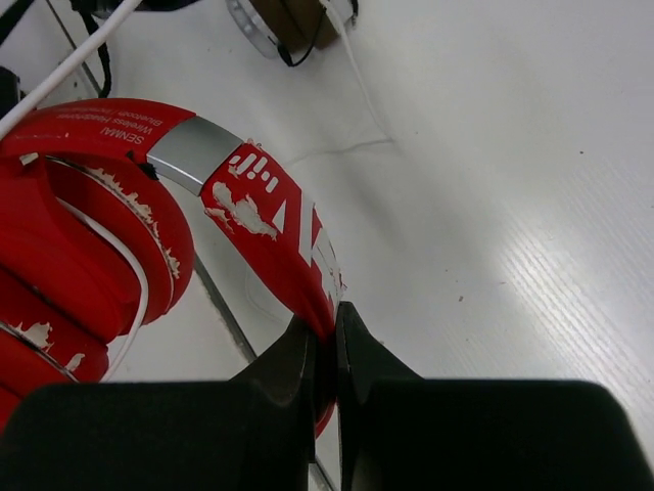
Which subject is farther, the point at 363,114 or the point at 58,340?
the point at 363,114

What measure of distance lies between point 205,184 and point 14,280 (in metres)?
0.10

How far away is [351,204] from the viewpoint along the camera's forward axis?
1.257 ft

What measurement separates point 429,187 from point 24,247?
0.30 m

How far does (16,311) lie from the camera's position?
0.14 metres

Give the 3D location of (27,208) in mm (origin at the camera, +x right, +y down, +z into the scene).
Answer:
(-92, -13, 119)

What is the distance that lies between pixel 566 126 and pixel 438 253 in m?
0.14

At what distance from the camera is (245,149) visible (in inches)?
3.80

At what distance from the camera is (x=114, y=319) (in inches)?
5.77

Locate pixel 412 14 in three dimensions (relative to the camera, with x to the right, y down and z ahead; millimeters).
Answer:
(70, -211, 357)

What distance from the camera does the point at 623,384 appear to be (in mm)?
309

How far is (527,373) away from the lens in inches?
13.12

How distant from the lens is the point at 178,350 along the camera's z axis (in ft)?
1.50

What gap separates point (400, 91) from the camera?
363mm

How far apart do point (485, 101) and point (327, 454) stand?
0.36 m

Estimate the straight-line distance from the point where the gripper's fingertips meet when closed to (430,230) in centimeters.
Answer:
23.0

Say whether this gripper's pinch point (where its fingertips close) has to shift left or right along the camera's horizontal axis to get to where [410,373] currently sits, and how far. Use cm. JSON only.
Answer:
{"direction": "right", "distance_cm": 1.9}

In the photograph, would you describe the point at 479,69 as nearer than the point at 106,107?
No

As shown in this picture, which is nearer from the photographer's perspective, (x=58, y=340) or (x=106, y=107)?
(x=106, y=107)

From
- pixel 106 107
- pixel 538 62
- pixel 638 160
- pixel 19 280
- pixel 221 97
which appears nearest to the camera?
pixel 106 107

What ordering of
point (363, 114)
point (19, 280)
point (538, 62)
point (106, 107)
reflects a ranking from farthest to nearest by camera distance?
point (363, 114) → point (538, 62) → point (19, 280) → point (106, 107)

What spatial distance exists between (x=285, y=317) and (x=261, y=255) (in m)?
0.33

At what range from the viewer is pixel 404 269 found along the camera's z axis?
0.37 meters

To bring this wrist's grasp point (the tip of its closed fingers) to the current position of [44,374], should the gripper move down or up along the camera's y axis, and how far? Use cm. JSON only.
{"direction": "down", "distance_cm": 2.3}

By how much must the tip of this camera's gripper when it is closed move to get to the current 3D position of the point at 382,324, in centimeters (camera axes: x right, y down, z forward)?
(4.8, 4.8, 22.7)

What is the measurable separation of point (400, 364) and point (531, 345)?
291mm

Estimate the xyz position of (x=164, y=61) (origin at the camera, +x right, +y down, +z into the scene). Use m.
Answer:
(-0.195, -0.216, 0.456)
